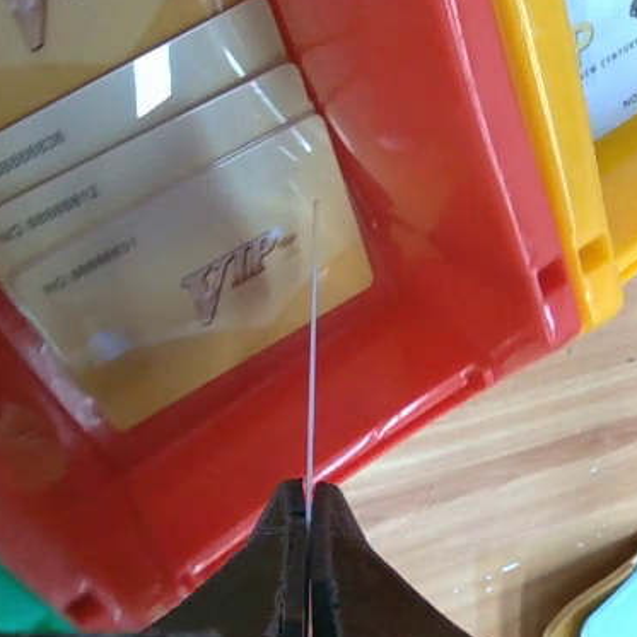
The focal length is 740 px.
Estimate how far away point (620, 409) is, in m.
0.300
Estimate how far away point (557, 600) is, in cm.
34.5
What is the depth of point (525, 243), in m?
0.142
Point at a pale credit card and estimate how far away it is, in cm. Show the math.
Position in the image: (144, 166)
Edge pixels: (127, 142), (154, 191)
Apparent size = sqrt((154 - 127)**2 + (191 - 142)**2) = 56 px
True size ~ 1.2 cm
Depth = focal length * true size / apparent size = 740 * 1.2 / 56 = 15.9 cm
